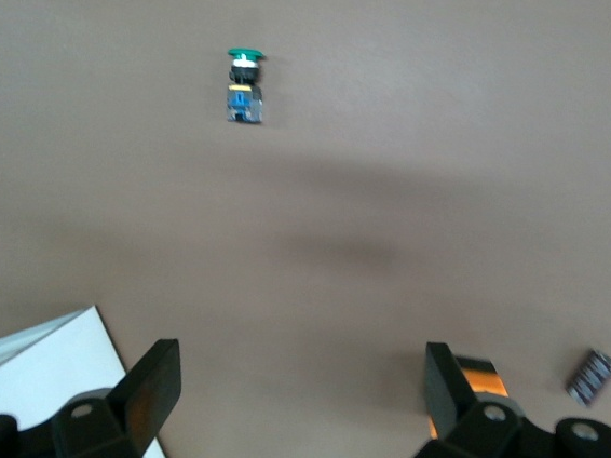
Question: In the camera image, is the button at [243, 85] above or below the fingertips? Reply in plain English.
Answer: In the camera image, the button at [243, 85] is above the fingertips.

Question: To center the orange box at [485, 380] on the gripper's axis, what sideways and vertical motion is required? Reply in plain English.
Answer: The sideways and vertical offset from the gripper's axis to the orange box at [485, 380] is 18.9 centimetres to the right and 18.6 centimetres down.

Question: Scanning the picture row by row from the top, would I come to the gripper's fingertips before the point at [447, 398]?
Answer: Yes.

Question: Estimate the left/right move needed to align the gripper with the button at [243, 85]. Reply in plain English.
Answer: From here, 8.5 centimetres to the left.

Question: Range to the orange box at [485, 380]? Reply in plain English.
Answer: About 48.3 centimetres from the camera.

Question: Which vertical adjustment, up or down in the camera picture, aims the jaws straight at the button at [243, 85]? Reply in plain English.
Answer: Go up to aim at the button at [243, 85].

